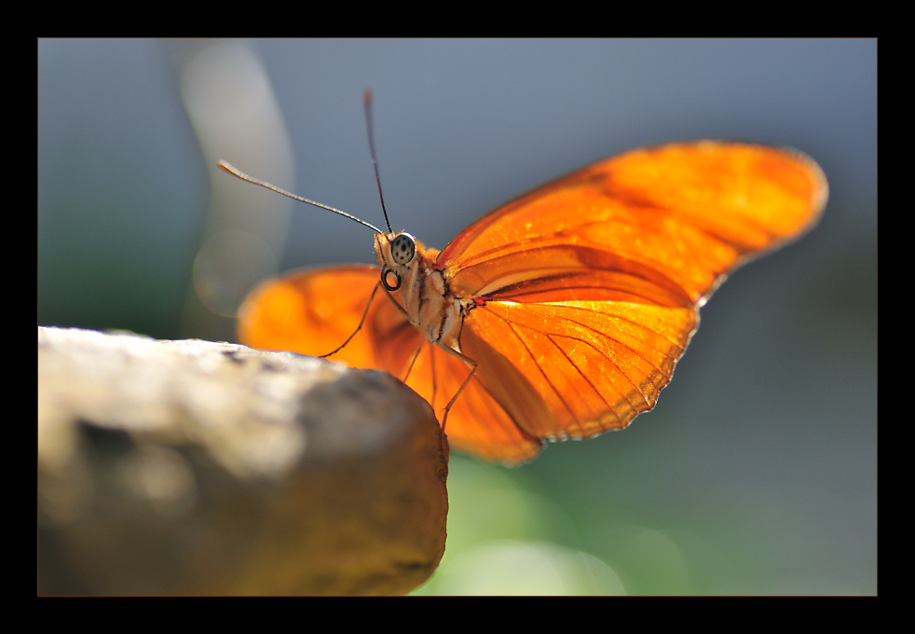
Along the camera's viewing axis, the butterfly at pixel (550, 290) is 8.7 cm out.
